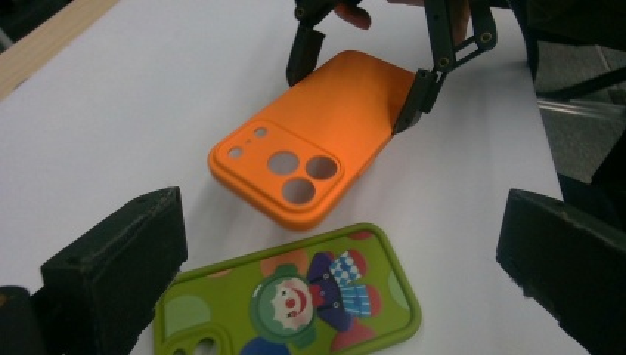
Estimate how far from the lens the green clown phone case at pixel column 296, row 306 is.
a: 312 mm
b: 182 mm
b: 182 mm
Find the distance between the spot at pixel column 210, row 204 and the camera.
a: 511 mm
b: 346 mm
c: 235 mm
c: 235 mm
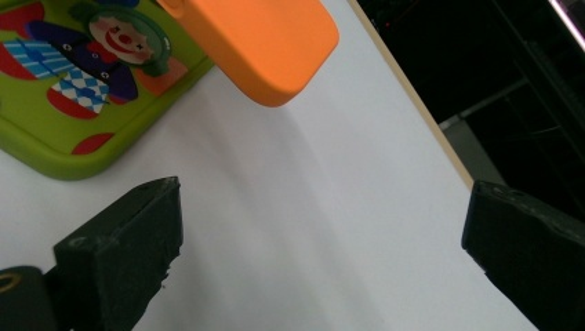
Estimate how far from the lens the spot at pixel column 496, row 277 is.
a: 273 mm
b: 77 mm
c: 145 mm
d: 41 mm
b: 77 mm
Find the distance between the orange phone case at pixel column 266, row 42 and the camera.
a: 97 mm
b: 159 mm
c: 262 mm
d: 432 mm
a: 97 mm
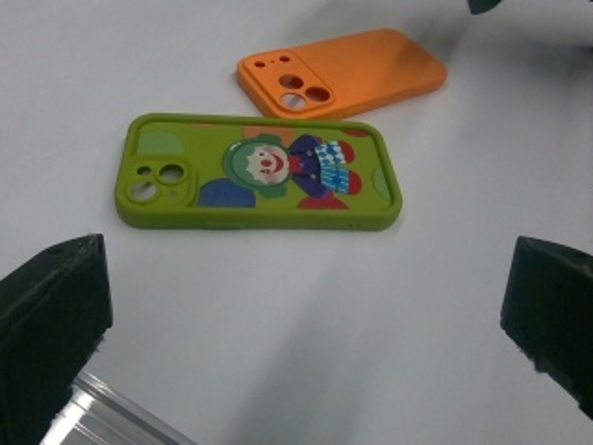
Estimate how far from the lens the green clown phone case at pixel column 258, row 171 is.
a: 451 mm
b: 212 mm
c: 100 mm
b: 212 mm
Find the distance between the spot at pixel column 562, row 75 and the camera.
a: 1596 mm
b: 351 mm
c: 3403 mm
d: 749 mm
b: 351 mm
